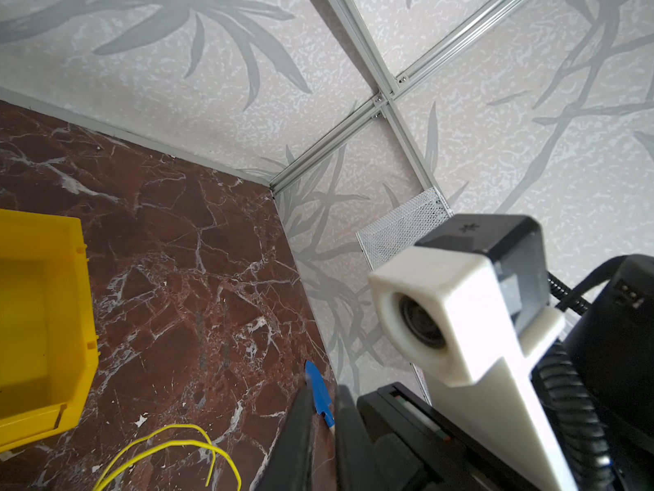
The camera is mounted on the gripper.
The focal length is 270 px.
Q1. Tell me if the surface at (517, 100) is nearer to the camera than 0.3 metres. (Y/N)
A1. N

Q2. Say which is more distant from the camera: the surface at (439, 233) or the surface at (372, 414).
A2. Ranking the surface at (439, 233) and the surface at (372, 414) by depth, the farther comes out as the surface at (372, 414).

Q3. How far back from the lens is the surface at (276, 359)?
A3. The depth of the surface at (276, 359) is 0.518 metres.

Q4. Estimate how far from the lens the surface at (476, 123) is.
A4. The photo places the surface at (476, 123) at a depth of 0.587 metres.

